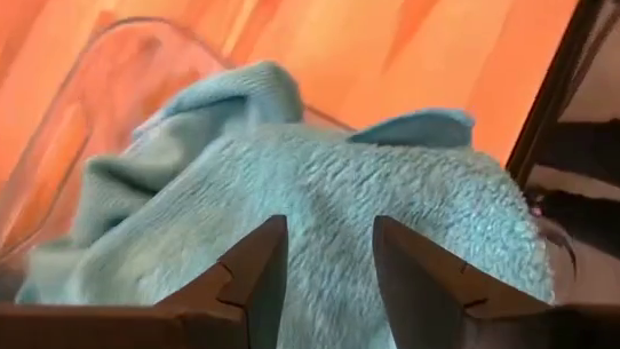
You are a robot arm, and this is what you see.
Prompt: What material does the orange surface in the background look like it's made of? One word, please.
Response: Wood

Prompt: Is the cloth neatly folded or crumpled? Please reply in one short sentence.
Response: The cloth is crumpled.

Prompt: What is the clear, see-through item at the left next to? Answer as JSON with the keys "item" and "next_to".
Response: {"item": "clear see-through item", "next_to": "teal towel"}

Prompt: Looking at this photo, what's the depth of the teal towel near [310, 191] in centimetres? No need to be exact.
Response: 15

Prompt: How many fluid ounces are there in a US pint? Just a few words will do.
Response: 16 US fluid ounces

